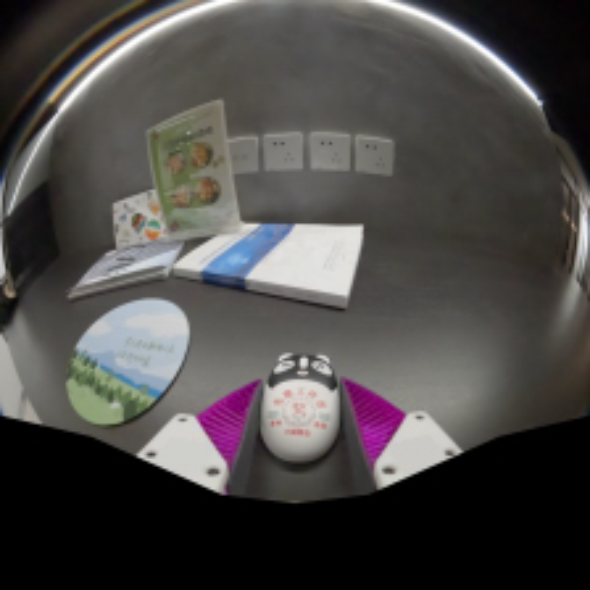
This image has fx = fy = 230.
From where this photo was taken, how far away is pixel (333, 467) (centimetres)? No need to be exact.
13 centimetres
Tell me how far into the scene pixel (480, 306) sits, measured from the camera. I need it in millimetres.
277 millimetres
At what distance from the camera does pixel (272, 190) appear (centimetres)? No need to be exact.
50 centimetres
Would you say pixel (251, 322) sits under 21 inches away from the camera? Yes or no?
yes
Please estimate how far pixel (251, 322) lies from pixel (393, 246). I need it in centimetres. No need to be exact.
36 centimetres
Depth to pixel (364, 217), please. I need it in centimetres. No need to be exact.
51 centimetres
